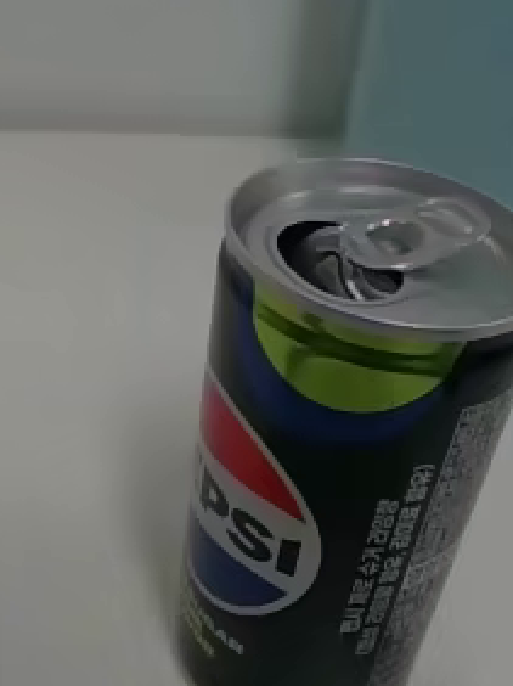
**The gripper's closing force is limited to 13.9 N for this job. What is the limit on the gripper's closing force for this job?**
The closing force is limited to 13.9 N.

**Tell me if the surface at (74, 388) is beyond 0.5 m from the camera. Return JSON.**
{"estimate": false}

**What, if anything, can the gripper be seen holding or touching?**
Nothing visible

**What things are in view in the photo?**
An opened Pepsi can stands on a pale surface, with a grey-white backdrop and a teal-coloured surface behind it.

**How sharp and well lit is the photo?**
The photo is somewhat soft and blurry, with dim, muted lighting.

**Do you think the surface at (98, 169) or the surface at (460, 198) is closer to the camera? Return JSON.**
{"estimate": "surface at (460, 198)"}

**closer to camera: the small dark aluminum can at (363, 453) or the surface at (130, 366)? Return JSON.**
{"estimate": "small dark aluminum can at (363, 453)"}

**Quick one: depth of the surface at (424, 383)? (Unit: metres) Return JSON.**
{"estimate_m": 0.135}

